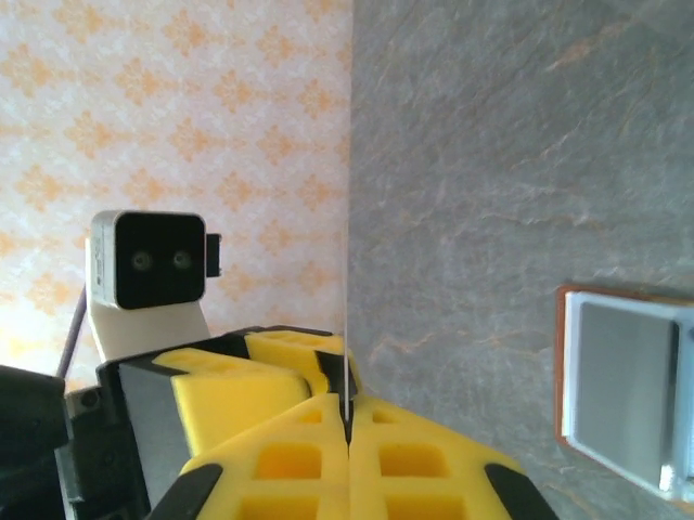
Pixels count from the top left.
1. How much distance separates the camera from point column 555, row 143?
10.8 in
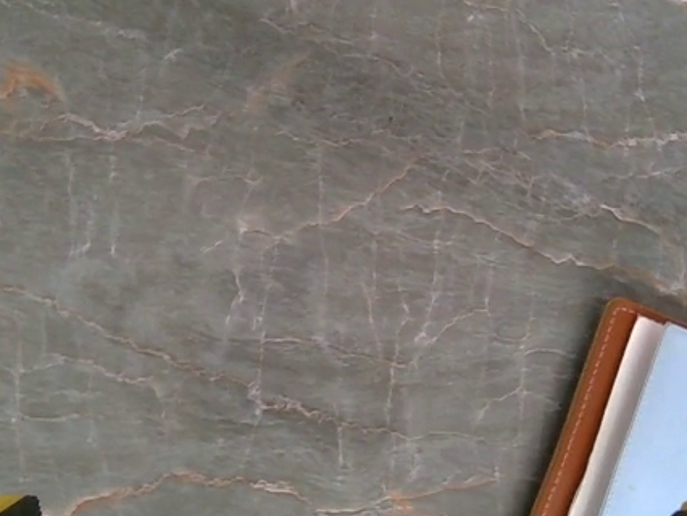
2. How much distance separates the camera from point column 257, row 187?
8.2 in
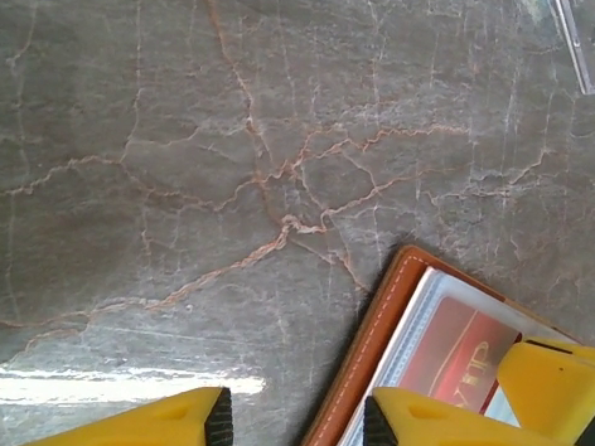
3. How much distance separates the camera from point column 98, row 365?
4.6 in
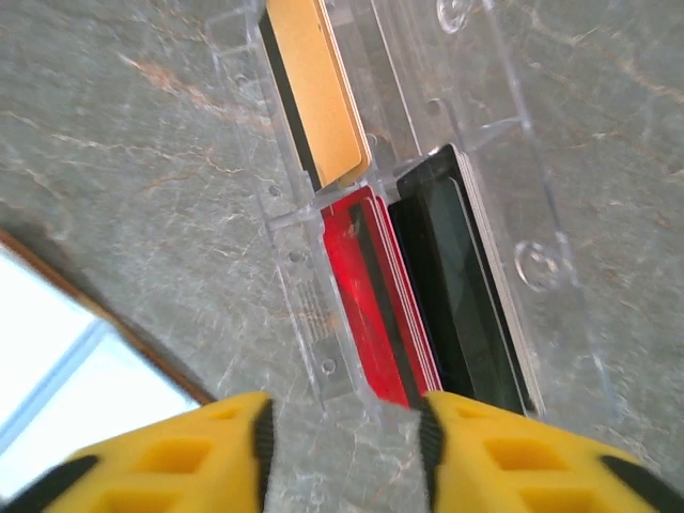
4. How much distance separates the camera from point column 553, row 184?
9.0 in
